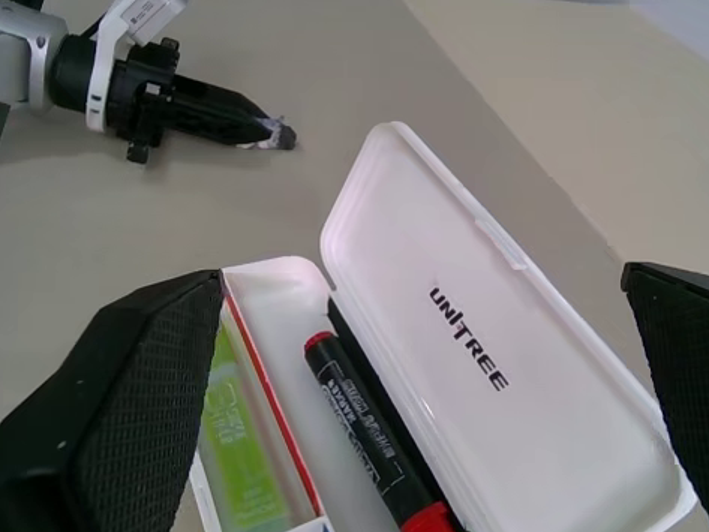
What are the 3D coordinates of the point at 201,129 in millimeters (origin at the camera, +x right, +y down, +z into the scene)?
(-99, -89, 386)

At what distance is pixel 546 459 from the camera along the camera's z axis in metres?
0.197

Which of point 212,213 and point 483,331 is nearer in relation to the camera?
point 483,331

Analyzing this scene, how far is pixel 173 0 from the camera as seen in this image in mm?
351

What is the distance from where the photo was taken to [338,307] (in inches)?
11.19

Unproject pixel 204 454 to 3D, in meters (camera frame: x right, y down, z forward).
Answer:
(-0.057, 0.072, 0.228)

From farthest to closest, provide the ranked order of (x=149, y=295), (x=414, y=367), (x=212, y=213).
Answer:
(x=212, y=213)
(x=414, y=367)
(x=149, y=295)

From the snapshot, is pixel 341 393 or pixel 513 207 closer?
pixel 341 393

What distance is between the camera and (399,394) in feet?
0.827

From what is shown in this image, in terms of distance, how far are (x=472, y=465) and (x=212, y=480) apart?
98mm

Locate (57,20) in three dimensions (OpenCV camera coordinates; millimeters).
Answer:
(-180, -149, 357)

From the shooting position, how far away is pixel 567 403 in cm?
19.0

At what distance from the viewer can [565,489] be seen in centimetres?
19.0

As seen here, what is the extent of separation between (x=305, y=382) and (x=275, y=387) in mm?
14

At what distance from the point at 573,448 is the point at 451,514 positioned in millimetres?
57

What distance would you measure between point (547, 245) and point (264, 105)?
0.233 m

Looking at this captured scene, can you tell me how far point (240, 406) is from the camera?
245 millimetres

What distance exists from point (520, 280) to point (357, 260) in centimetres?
10.3

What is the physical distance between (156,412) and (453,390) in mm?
176

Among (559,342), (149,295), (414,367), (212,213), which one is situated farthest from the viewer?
(212,213)

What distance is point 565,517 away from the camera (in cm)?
19.0

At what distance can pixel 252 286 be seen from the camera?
30.0 centimetres

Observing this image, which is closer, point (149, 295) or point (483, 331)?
point (149, 295)
